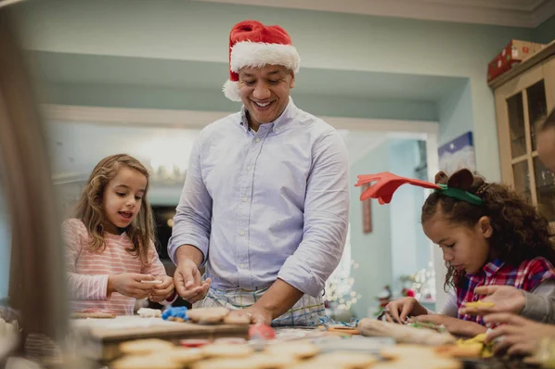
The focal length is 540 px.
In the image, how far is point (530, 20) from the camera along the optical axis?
3098 mm

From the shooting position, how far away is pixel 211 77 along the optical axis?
116 inches

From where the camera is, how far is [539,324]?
0.55 m

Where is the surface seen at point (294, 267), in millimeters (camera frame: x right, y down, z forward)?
(32, 155, 1007)

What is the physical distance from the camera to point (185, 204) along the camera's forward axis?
130 cm

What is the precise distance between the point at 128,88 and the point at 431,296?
3.24 meters

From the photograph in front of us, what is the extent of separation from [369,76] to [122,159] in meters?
1.75

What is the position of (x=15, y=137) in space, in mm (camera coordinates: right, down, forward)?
(-156, -28, 321)

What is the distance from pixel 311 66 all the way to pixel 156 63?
0.80 metres

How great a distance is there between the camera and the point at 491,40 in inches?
121

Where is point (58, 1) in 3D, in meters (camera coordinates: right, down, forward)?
(-1.07, -0.90, 2.63)

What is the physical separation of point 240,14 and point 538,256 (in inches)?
84.7

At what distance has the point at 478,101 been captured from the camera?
3.01 meters

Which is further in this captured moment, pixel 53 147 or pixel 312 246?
pixel 312 246

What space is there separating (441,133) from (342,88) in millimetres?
728

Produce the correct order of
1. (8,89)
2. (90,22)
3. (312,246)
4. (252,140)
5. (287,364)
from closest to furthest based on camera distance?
(8,89)
(287,364)
(312,246)
(252,140)
(90,22)

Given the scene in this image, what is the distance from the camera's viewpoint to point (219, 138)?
129 cm

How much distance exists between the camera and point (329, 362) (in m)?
0.42

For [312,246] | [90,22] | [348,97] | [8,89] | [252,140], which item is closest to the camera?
[8,89]

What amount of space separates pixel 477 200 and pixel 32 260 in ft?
3.23

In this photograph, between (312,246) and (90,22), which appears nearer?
(312,246)

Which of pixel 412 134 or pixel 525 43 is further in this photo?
pixel 412 134

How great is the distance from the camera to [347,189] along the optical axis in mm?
1165
